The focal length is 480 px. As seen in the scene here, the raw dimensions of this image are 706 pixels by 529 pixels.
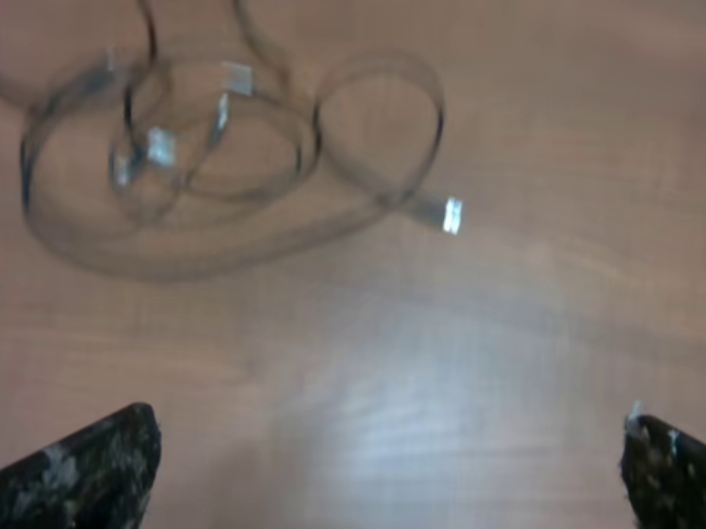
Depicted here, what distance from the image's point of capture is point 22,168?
0.421 metres

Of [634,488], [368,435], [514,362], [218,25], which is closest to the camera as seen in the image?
[634,488]

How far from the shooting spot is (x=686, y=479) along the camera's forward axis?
7.1cm

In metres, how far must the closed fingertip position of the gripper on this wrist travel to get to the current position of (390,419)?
0.272

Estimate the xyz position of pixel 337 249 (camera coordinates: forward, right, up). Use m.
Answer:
(0.406, -0.012, 0.013)

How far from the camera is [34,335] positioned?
1.204ft

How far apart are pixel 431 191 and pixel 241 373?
225 mm

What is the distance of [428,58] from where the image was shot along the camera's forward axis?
1.644ft

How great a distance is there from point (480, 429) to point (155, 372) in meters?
0.243

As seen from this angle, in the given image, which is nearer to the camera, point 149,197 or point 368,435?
point 368,435

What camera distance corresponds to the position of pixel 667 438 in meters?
0.078

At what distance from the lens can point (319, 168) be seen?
0.438 metres

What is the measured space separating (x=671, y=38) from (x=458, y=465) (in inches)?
22.05

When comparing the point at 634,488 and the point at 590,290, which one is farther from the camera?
the point at 590,290

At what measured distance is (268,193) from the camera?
424 millimetres

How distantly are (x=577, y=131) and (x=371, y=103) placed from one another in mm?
214

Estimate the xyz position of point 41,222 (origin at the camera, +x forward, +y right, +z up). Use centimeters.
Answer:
(40.3, -24.6, 3.3)

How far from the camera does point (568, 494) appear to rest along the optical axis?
1.107 feet

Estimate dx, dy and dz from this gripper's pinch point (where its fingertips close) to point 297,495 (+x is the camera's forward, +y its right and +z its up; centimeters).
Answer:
(23.6, -4.5, -12.5)

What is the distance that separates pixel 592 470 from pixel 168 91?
0.489 metres

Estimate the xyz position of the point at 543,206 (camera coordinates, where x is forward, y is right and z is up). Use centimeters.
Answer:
(43.5, 18.0, 5.5)

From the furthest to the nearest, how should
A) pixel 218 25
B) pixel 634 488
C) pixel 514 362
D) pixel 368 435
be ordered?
1. pixel 218 25
2. pixel 514 362
3. pixel 368 435
4. pixel 634 488

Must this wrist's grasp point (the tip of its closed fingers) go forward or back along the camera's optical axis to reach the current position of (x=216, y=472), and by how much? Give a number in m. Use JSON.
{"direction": "forward", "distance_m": 0.240}

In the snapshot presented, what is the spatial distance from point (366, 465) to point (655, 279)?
0.304 m

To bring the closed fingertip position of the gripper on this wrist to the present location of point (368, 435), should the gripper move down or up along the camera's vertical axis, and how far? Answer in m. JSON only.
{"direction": "down", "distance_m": 0.091}

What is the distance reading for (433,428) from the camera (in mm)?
352

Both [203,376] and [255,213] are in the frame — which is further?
[255,213]
